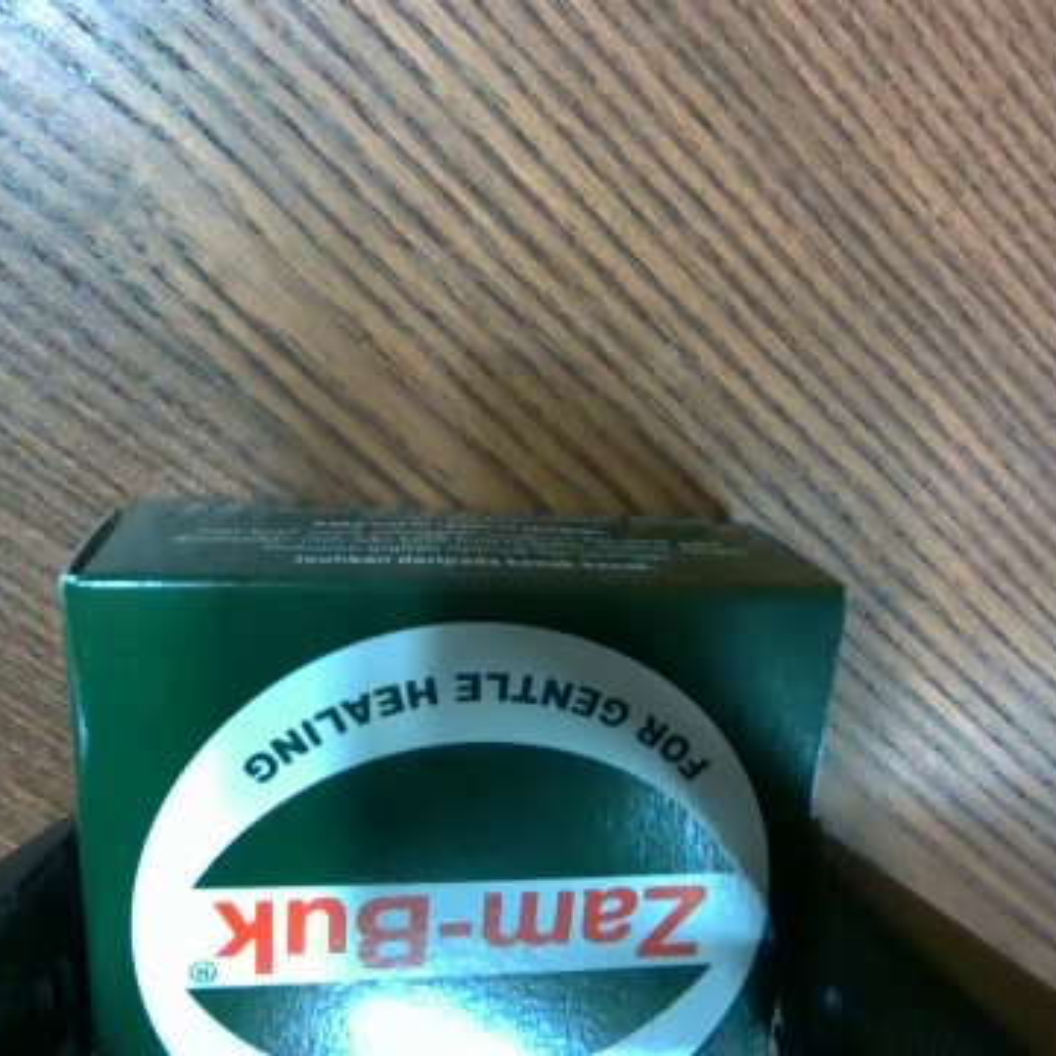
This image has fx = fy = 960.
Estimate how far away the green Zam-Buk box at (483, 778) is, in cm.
8.0
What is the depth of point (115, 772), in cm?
7.4
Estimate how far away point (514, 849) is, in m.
0.08
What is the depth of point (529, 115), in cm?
9.1
